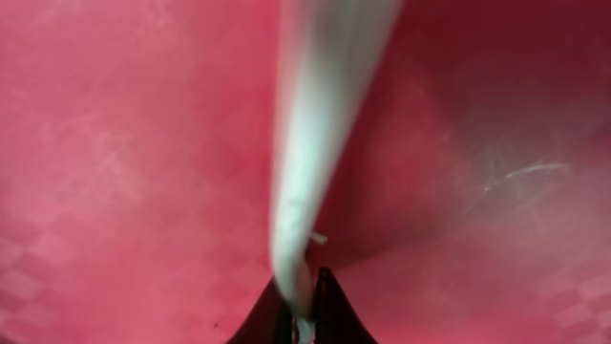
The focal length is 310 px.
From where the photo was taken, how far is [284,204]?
88 mm

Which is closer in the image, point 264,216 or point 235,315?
point 264,216

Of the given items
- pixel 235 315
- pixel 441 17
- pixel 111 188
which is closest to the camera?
pixel 441 17

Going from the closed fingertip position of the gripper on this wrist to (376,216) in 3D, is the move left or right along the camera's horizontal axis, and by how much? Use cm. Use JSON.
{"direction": "right", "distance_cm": 2.1}

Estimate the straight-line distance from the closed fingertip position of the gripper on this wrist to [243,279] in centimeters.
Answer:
2.1

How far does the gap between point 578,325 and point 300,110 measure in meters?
0.140

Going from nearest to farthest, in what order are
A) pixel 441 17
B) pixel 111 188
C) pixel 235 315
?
pixel 441 17
pixel 111 188
pixel 235 315

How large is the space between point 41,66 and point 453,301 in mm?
137

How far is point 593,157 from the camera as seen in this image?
0.261 ft

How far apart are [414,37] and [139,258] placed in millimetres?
98

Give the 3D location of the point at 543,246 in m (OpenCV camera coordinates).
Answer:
(0.075, 0.023, 0.097)

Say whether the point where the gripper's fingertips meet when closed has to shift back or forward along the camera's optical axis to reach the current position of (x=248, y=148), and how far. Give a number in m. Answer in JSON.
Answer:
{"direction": "back", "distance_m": 0.019}

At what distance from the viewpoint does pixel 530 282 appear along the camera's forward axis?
0.106 m

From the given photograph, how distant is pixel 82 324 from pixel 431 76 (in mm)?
143

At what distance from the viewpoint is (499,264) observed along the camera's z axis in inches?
3.97

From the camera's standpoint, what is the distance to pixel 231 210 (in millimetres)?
87

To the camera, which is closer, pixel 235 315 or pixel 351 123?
pixel 351 123

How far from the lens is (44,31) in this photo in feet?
0.201

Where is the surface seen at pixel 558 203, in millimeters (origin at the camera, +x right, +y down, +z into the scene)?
(72, 9, 88)

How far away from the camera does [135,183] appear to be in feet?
0.267

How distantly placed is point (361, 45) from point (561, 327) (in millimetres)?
137

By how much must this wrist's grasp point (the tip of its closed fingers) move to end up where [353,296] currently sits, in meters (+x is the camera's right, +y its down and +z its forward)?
(0.018, 0.009, 0.012)

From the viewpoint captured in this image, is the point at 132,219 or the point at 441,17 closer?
the point at 441,17

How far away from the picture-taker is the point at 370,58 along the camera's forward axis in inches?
2.65

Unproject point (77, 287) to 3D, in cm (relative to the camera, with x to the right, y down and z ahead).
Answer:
(-7.7, 3.8, 10.3)

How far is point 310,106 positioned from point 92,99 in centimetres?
4.9

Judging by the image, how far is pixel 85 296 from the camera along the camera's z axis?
0.106 meters
